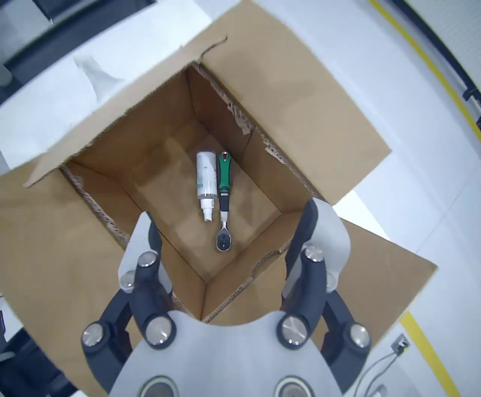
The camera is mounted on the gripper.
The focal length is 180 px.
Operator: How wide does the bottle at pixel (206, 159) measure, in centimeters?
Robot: Around 4cm across.
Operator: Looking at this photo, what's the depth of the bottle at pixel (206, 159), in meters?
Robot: It's 0.35m away.
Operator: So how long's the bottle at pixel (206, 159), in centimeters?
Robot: I'd guess 14cm.
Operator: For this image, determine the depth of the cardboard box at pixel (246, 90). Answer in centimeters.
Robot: Close to 24cm.
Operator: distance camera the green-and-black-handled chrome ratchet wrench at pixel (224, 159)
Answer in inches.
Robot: Estimated at 15in.
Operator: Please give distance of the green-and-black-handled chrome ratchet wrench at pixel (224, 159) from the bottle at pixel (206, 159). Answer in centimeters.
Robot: Best guess: 4cm.
